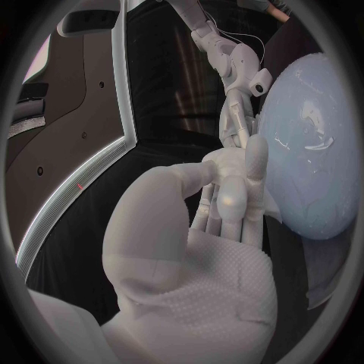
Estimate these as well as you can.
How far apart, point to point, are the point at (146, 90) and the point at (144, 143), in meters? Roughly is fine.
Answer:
about 0.67 m
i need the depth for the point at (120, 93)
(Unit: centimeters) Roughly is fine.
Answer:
about 100 cm
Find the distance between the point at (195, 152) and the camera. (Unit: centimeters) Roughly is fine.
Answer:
about 118 cm
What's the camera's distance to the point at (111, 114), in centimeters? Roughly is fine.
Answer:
about 101 cm
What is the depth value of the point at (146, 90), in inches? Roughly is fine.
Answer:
about 42 in
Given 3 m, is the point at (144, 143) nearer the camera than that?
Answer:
yes
